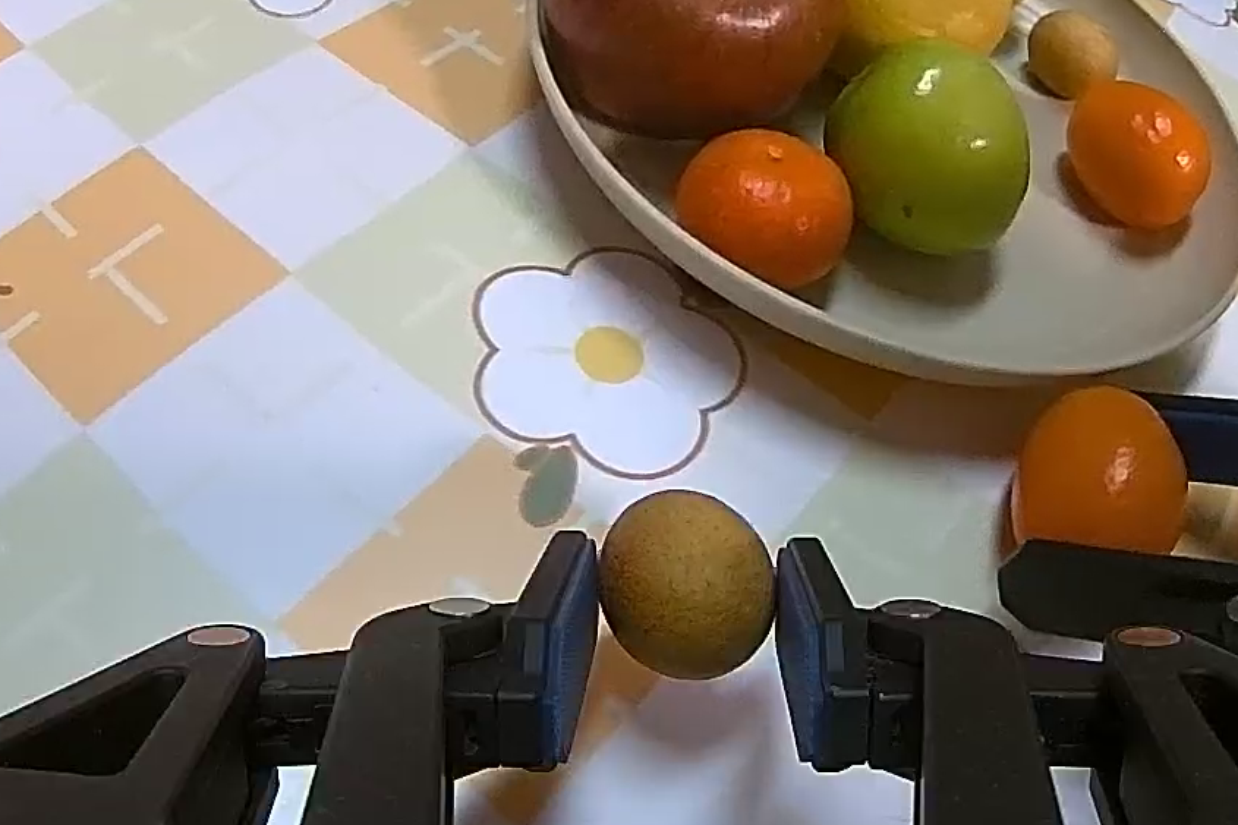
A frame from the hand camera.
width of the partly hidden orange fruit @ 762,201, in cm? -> About 3.7cm.
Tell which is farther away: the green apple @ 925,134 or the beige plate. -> Farther: the beige plate
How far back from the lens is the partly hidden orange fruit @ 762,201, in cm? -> I'd say 21.9cm.
